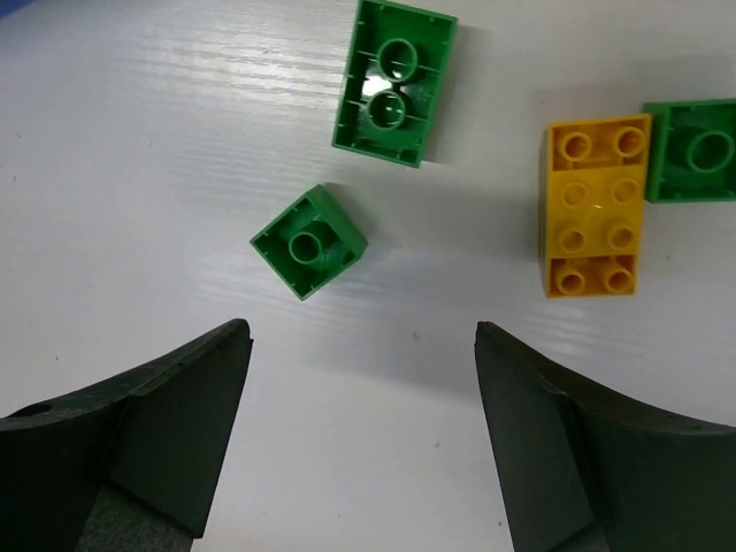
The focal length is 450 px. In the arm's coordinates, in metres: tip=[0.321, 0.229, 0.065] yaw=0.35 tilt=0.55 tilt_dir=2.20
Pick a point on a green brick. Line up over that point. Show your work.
Green brick: pixel (313, 240)
Going straight down, the gripper lands at: (385, 278)
Offset right in the image ≈ -0.027 m
Offset up in the image ≈ 0.019 m
Image right, in the arm's axes = (cos(yaw), sin(yaw)) = (cos(0.35), sin(0.35)) = (0.939, 0.343)
Image up, in the arm's axes = (-sin(yaw), cos(yaw)) = (-0.343, 0.939)
Move = offset right * image right + offset up * image up = -0.027 * (0.939, 0.343) + 0.019 * (-0.343, 0.939) = (-0.032, 0.009) m
Target = tip + move = (0.321, 0.229) + (-0.032, 0.009) = (0.289, 0.238) m
Length of the move = sqrt((-0.032)^2 + 0.009^2) = 0.033 m
Already lined up (within 0.02 m)? 0.033 >= 0.02, so no
